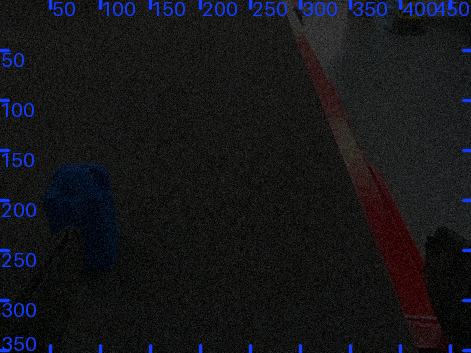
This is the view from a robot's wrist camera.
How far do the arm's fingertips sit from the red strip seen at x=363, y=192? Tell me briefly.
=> Around 40.6 cm to the red strip seen at x=363, y=192.
